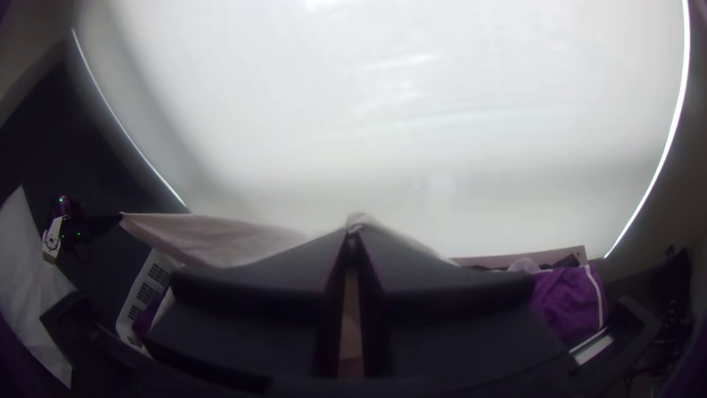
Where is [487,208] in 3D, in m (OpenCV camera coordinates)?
(0.306, 0.090, 0.518)

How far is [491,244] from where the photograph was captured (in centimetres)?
59.7

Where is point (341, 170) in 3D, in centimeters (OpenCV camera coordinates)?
(-2.9, 0.4, 57.1)

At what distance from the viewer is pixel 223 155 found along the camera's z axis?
674 millimetres

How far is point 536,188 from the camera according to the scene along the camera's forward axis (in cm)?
43.9

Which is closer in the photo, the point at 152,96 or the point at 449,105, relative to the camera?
the point at 449,105

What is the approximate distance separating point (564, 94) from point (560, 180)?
0.204 meters

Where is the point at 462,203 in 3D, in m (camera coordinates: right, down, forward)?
(0.243, 0.077, 0.530)

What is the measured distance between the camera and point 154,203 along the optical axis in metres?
1.362

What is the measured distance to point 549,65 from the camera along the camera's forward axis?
278 millimetres

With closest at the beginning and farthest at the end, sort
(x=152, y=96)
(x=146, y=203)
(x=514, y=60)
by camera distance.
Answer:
(x=514, y=60), (x=152, y=96), (x=146, y=203)

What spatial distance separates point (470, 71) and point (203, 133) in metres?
0.681

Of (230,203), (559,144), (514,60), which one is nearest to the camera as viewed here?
(514,60)

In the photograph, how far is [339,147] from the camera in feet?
1.732

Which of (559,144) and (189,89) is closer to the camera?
(559,144)

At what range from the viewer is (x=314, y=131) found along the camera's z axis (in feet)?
1.691

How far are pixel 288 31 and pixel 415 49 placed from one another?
0.215 metres

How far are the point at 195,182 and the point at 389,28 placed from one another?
0.900 m

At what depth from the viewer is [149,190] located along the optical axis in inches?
48.71

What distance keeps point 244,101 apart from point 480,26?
483 millimetres

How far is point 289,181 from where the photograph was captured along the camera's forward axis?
65.8 cm

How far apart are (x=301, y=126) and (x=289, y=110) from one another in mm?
43

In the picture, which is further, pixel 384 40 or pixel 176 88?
pixel 176 88
